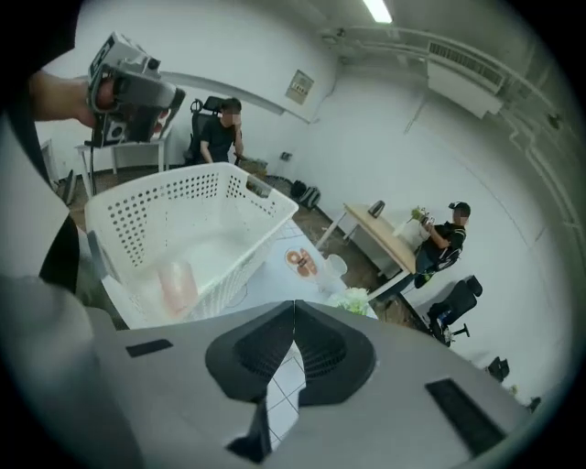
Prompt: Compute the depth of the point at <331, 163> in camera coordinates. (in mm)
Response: 2430mm

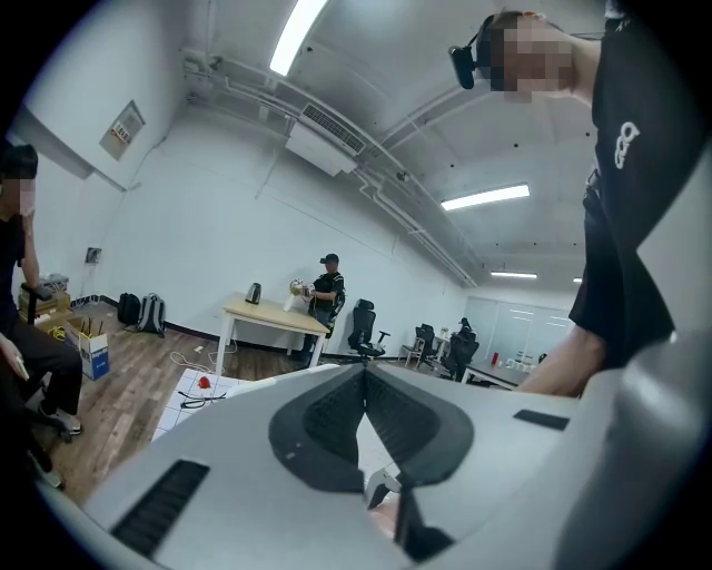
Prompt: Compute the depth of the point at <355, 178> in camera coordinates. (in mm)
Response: 2799mm

